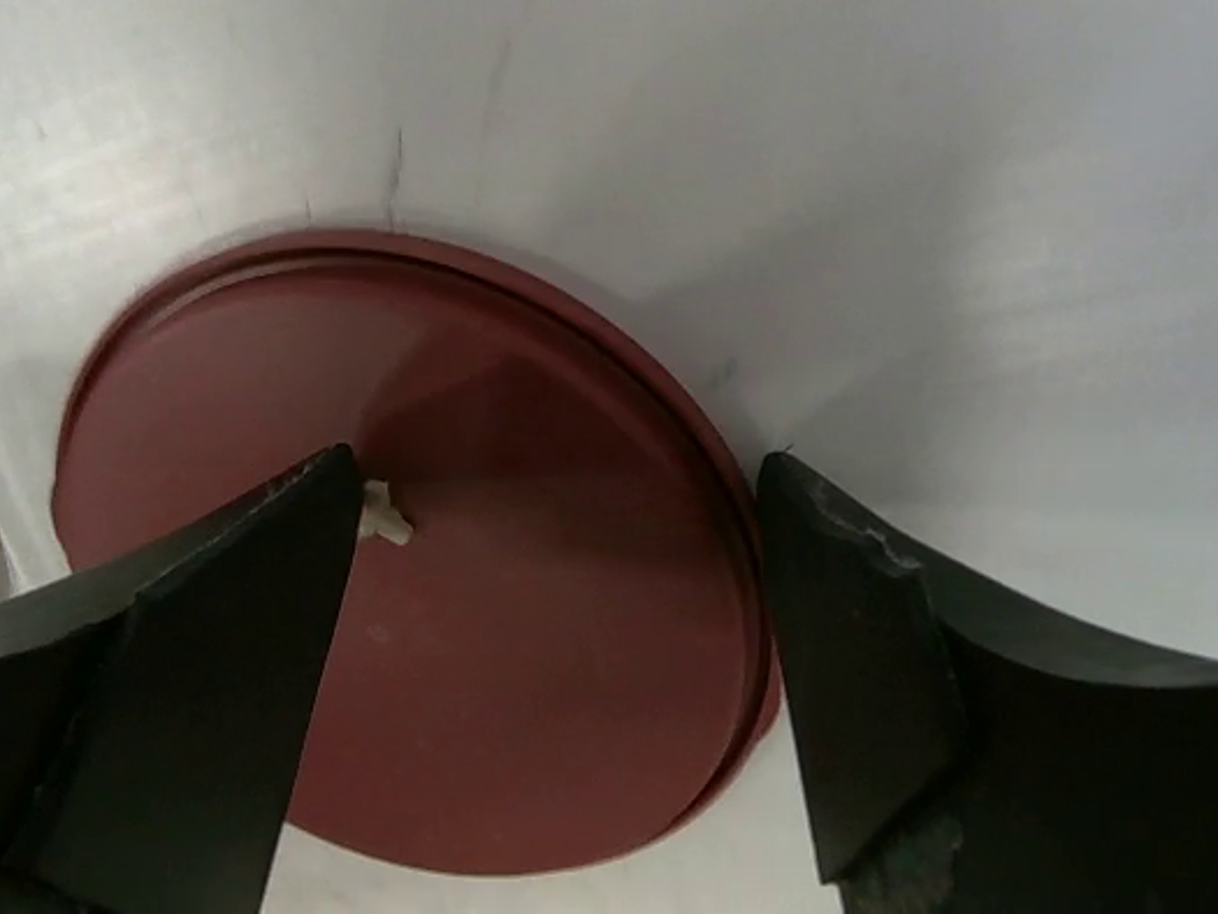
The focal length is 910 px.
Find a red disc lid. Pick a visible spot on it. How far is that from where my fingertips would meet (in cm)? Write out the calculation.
Where the fingertips would meet: pixel (556, 472), depth ≈ 14.9 cm
Red disc lid: pixel (551, 683), depth ≈ 16.5 cm
Ahead = object depth - fingertip depth = 16.5 - 14.9 = 1.6 cm
Right of the fingertips ≈ -0.2 cm
Down from the fingertips ≈ 4.0 cm
Distance = √(ahead² + right² + down²) = √(1.6² + (-0.2)² + 4.0²) = 4.3 cm
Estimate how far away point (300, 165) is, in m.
0.146
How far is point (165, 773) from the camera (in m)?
0.083
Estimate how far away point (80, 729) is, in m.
0.069
